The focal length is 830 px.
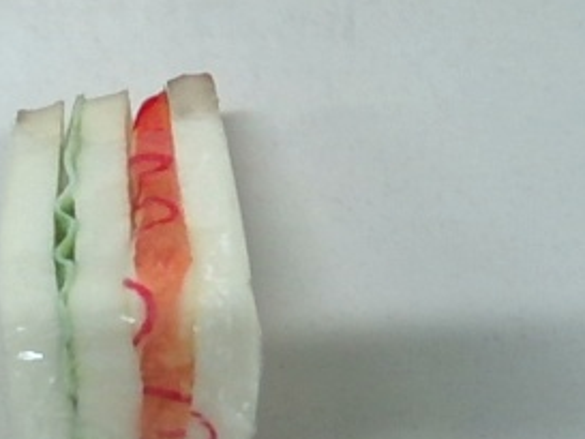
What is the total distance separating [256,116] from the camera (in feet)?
0.729

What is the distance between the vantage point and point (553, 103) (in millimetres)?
233

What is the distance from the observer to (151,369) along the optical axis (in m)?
0.135

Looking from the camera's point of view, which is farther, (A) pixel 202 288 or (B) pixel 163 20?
(B) pixel 163 20

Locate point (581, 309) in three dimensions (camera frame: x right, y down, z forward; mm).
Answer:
(77, 25, 234)

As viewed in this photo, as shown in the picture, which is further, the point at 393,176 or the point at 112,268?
the point at 393,176

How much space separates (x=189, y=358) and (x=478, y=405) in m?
0.119

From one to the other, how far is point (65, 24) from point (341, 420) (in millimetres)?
129

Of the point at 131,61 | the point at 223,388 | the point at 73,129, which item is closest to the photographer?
the point at 223,388

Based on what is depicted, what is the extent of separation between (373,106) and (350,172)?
19 mm

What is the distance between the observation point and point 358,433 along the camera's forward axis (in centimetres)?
22.6

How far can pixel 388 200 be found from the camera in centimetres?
22.7

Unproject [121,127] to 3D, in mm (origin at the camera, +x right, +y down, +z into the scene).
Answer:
(-34, -18, 163)

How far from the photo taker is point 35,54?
0.215 meters

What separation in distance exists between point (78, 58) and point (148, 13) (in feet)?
0.072

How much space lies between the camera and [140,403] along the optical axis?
0.133m

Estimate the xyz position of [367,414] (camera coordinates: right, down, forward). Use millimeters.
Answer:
(20, 53, 226)

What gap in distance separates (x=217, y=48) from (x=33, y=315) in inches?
4.23

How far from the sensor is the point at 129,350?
13.4 cm

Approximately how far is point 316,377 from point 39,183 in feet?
0.333

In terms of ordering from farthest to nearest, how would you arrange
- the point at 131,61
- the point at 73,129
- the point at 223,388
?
the point at 131,61
the point at 73,129
the point at 223,388

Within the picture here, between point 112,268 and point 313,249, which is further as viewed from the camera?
point 313,249

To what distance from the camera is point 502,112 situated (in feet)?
0.759
